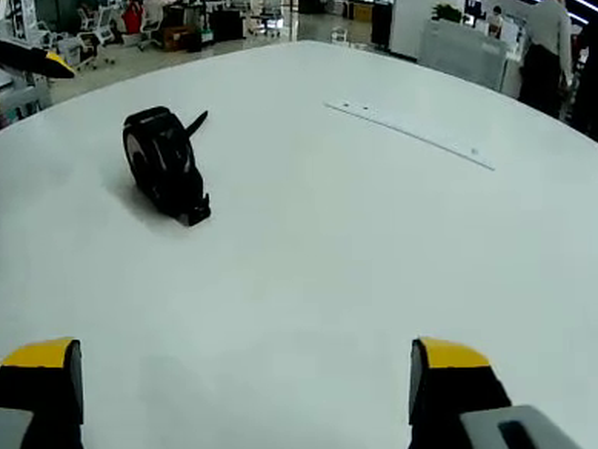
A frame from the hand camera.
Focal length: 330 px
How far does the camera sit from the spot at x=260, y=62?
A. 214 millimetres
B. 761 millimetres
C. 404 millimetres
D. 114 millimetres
B
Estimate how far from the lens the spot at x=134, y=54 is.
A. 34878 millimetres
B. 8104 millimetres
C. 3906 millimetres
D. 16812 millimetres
C
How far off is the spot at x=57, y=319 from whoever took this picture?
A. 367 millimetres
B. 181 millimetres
B
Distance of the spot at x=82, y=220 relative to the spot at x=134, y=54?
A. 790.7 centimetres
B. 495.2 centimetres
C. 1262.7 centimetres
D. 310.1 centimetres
B
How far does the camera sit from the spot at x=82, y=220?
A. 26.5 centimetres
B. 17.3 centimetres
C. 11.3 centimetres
A
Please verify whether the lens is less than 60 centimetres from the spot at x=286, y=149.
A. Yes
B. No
A
